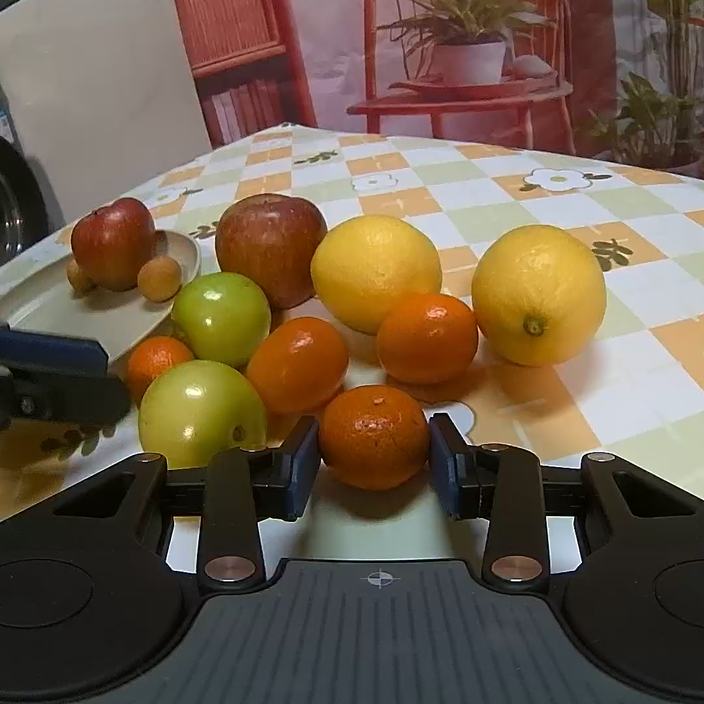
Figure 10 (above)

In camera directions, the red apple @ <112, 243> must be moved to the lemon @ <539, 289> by 227 millimetres right, 36 millimetres down and 110 millimetres back.
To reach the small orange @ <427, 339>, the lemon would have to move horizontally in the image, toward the left.
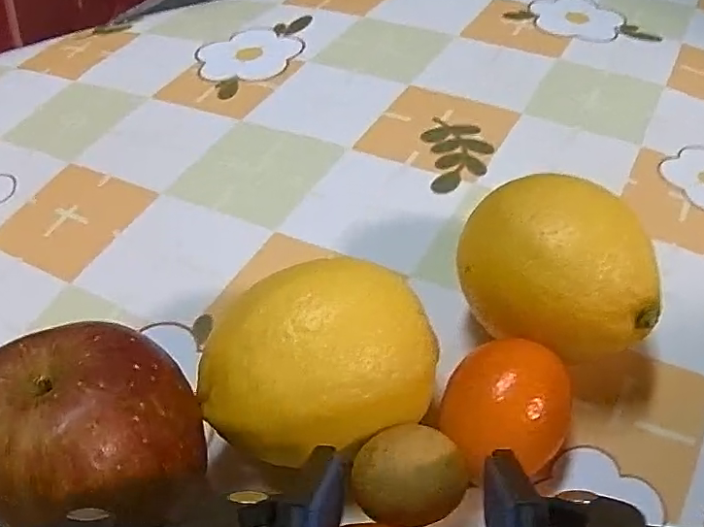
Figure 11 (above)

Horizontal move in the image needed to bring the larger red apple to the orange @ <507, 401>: right.
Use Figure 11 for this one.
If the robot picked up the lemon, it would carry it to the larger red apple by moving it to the left in the frame.
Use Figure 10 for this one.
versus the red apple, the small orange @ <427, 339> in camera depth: closer
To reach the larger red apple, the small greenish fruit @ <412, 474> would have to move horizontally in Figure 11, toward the left.
